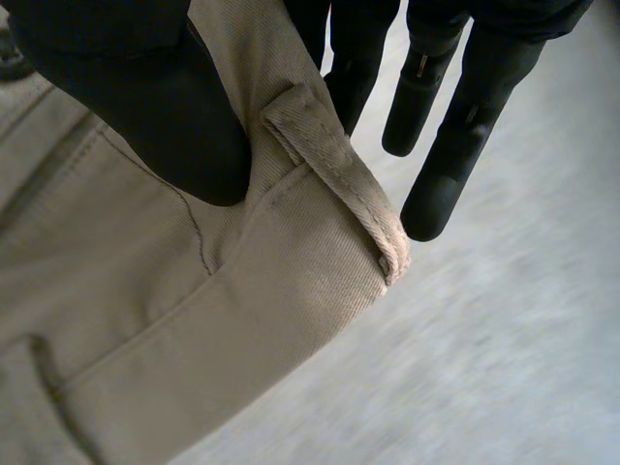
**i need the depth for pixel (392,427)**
~602 mm

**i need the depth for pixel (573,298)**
~799 mm

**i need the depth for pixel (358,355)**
~606 mm

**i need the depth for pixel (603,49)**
~1024 mm

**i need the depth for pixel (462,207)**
~742 mm

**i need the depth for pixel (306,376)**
~569 mm

